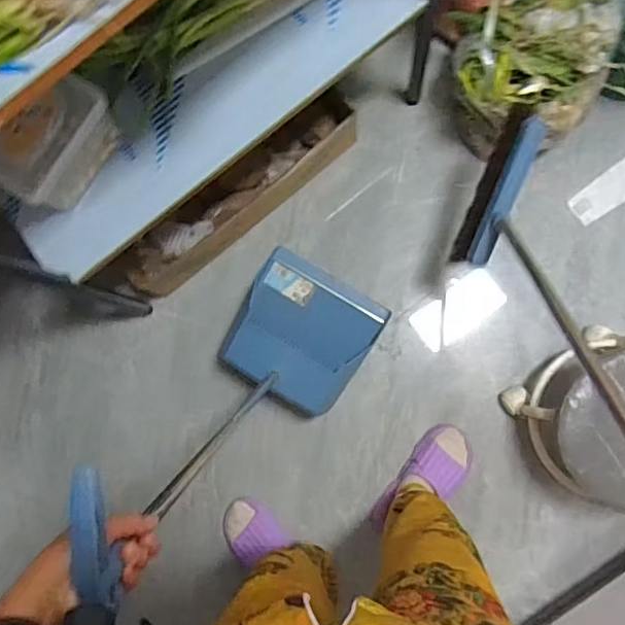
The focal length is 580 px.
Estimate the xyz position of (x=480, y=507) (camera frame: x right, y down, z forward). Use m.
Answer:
(0.344, 0.402, 1.210)

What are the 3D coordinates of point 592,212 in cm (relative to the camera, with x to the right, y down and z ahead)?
(59.9, -21.4, 127.1)

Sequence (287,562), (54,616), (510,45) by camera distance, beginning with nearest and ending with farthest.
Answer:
(54,616)
(287,562)
(510,45)

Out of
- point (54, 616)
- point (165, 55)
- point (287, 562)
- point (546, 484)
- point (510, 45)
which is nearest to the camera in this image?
point (54, 616)

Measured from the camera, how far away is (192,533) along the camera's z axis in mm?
1246

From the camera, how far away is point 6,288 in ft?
4.314

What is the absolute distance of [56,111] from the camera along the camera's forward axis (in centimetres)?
83.6

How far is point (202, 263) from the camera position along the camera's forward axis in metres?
1.223

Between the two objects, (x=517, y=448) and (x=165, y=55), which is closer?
(x=165, y=55)

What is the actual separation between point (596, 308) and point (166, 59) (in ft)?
3.207

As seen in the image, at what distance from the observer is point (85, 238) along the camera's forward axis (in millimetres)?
944

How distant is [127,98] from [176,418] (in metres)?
0.673

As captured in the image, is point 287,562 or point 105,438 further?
point 105,438

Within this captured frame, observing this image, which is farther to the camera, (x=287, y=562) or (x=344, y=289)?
(x=344, y=289)

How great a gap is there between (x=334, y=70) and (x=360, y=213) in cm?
39.3

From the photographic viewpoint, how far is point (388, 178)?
1309 millimetres

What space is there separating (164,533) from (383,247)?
31.10 inches

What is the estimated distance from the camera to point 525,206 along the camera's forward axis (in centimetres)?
127.9

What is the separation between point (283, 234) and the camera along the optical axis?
4.244 feet

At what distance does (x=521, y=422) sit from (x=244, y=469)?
58.8cm

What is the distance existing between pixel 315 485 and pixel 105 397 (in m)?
0.511

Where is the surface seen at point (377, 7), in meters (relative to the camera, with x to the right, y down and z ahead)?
(0.105, -0.500, 0.952)

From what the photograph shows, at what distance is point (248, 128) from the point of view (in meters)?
0.982
